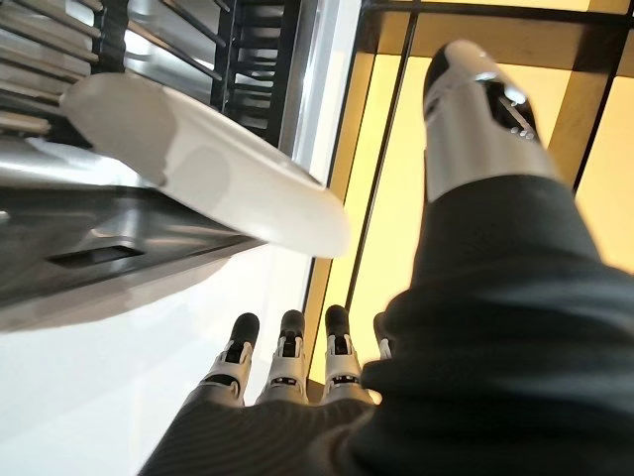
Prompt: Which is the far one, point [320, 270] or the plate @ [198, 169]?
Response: That's point [320, 270].

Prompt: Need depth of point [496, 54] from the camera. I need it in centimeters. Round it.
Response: 36 cm from the camera.

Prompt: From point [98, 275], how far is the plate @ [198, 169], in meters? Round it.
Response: It comes to 0.08 m.

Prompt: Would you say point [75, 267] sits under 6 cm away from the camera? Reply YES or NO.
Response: NO

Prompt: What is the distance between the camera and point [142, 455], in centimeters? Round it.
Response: I'd say 22 cm.

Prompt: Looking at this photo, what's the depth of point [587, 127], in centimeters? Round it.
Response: Around 33 cm.

